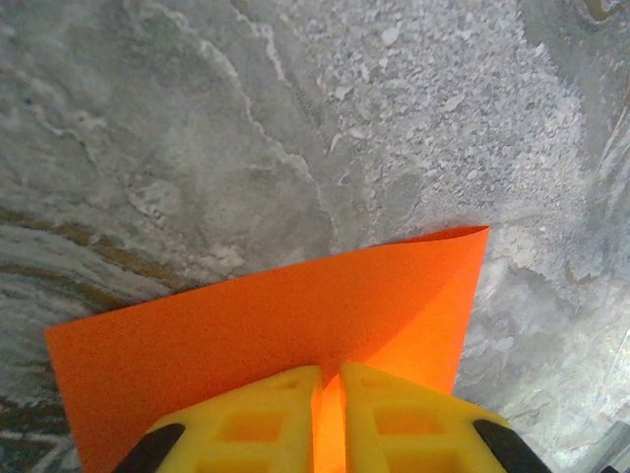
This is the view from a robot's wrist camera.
How much is the distance from the spot at pixel (x=440, y=131) to the spot at pixel (x=391, y=185), in cm?
Answer: 1.7 cm
How far are the spot at pixel (x=415, y=174) and the spot at pixel (x=397, y=57) from each other, in cm?
Answer: 2.5 cm
How far is the spot at pixel (x=391, y=185) from me, looking through this camera, in cm?
Answer: 8.2 cm
